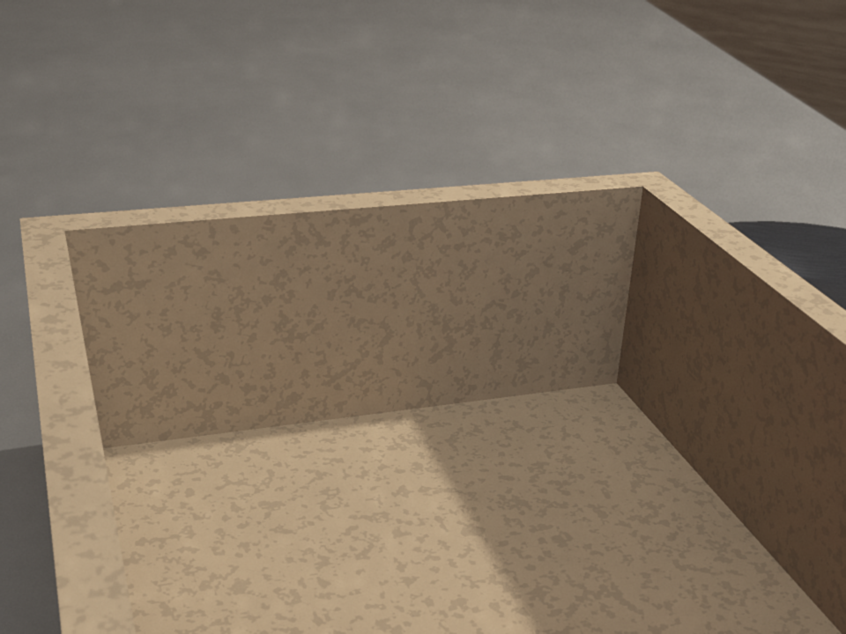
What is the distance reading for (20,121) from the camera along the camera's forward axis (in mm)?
654

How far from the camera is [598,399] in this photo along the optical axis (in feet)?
1.380

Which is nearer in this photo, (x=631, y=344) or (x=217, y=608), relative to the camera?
(x=217, y=608)

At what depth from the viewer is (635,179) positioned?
1.325 ft

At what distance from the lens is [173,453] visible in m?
0.380

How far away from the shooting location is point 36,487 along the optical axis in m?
0.366

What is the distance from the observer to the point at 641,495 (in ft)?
1.219

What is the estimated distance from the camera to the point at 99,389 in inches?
14.61

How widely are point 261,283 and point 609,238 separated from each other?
113mm

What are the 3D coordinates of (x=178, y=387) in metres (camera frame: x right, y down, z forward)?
(-0.074, 0.021, 0.379)

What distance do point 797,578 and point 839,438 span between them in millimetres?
47

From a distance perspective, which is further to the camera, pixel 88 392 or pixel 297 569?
pixel 297 569

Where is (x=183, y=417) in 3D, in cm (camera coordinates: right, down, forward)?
(-7.3, 3.1, 38.4)

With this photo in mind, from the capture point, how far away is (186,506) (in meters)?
0.356

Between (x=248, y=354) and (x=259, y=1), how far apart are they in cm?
59.2

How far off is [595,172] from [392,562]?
1.095 feet

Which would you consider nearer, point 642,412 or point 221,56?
point 642,412

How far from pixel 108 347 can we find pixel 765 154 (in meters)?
0.414

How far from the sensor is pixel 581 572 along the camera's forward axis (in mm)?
338

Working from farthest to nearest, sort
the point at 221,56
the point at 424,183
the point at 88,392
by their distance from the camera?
1. the point at 221,56
2. the point at 424,183
3. the point at 88,392

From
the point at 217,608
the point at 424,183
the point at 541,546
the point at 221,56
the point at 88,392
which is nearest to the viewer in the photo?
the point at 88,392

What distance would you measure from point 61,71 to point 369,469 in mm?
452

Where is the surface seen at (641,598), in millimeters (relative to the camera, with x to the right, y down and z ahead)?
(57, 74, 329)
